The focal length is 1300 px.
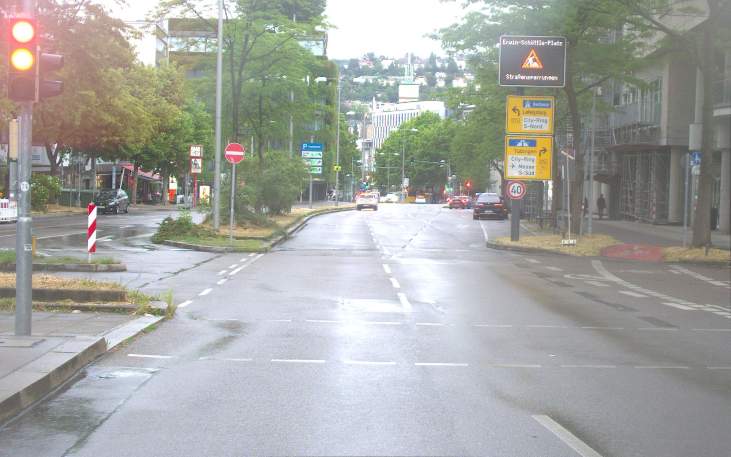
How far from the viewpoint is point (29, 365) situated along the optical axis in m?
10.8

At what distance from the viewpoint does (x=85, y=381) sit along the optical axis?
36.5 feet

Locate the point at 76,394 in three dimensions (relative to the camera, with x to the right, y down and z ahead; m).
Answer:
(-2.29, 1.36, 10.42)

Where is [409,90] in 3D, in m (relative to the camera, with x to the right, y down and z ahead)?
(1.49, -4.25, 41.99)

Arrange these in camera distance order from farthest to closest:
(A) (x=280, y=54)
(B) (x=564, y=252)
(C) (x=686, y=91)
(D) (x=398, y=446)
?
(C) (x=686, y=91), (A) (x=280, y=54), (B) (x=564, y=252), (D) (x=398, y=446)

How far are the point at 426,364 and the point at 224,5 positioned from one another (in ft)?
117

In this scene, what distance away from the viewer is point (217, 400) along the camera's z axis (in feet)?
33.6

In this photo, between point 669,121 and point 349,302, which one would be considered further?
point 669,121

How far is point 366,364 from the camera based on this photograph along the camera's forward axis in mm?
12543

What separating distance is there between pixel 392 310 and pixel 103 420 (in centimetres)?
991

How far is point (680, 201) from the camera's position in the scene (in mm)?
67592

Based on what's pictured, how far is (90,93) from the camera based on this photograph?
70.8m

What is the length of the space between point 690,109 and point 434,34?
23.3 meters

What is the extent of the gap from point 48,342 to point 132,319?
3.90 m

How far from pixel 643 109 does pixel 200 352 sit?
60.1m

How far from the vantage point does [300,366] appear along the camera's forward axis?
12.4 meters

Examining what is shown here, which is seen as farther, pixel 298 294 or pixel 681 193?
pixel 681 193

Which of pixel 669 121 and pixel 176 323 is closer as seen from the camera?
pixel 176 323

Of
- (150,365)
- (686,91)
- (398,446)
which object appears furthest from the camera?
(686,91)

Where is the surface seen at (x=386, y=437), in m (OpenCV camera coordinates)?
(0.15, 1.41, 8.65)

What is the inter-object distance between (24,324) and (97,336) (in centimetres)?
173

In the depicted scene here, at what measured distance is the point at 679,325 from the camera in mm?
17247

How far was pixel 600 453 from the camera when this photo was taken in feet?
26.8
